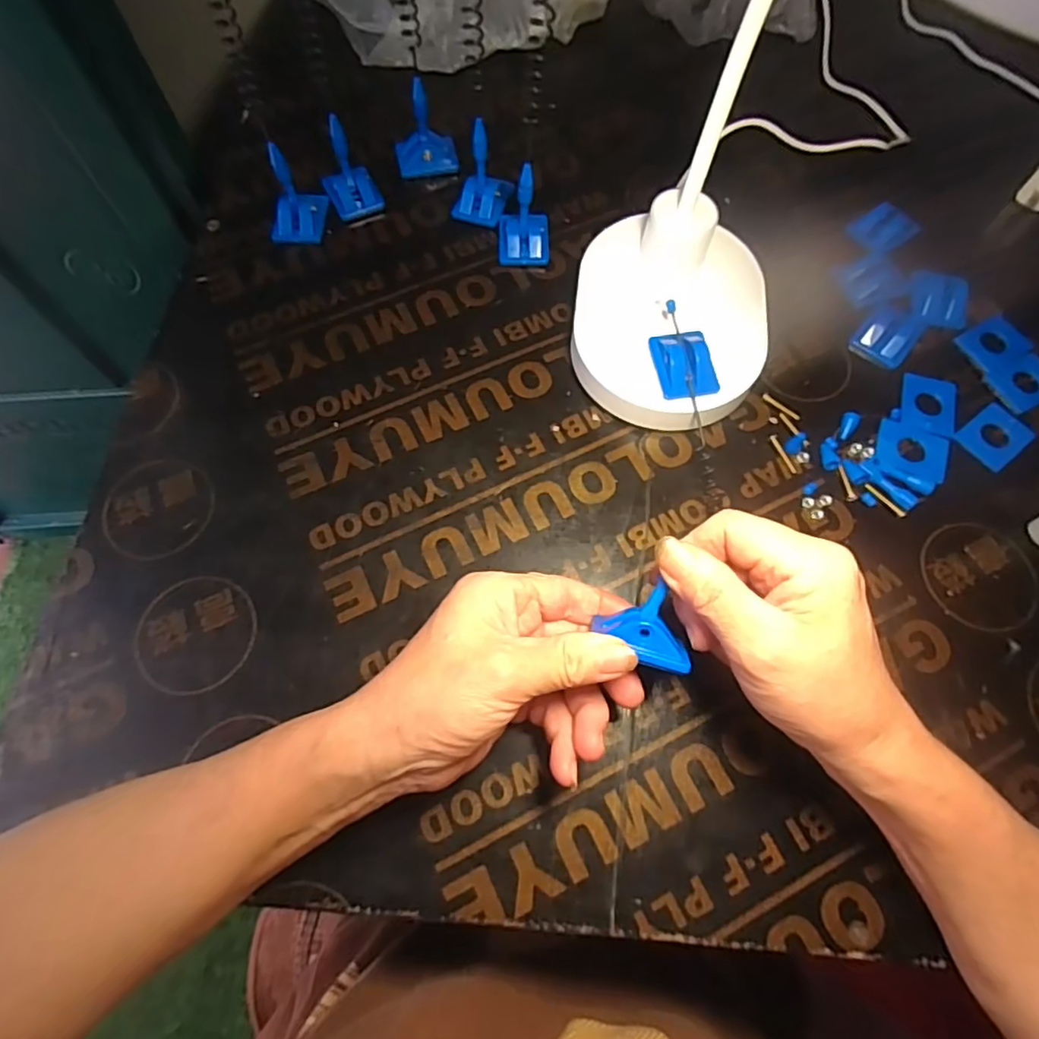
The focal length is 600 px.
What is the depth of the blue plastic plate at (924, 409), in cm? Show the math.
Endpoints: (906, 374), (951, 437)
Actual size ~ 4.9 cm
Size in pixels = sqrt((951 - 906)**2 + (437 - 374)**2) = 77 px
Depth = focal length * actual size / size in pixels = 600 * 4.9 / 77 = 38.2 cm
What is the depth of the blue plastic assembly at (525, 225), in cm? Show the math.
Endpoints: (525, 162), (525, 268)
Actual size ~ 7.1 cm
Size in pixels = 268 - 162 = 106 px
Depth = focal length * actual size / size in pixels = 600 * 7.1 / 106 = 40.2 cm
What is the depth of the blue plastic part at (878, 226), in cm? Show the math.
Endpoints: (859, 246), (907, 214)
Actual size ~ 4.1 cm
Size in pixels = sqrt((907 - 859)**2 + (246 - 214)**2) = 58 px
Depth = focal length * actual size / size in pixels = 600 * 4.1 / 58 = 42.4 cm
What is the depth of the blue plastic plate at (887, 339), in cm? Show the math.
Endpoints: (902, 313), (870, 362)
Actual size ~ 3.8 cm
Size in pixels = sqrt((902 - 870)**2 + (362 - 313)**2) = 59 px
Depth = focal length * actual size / size in pixels = 600 * 3.8 / 59 = 38.6 cm
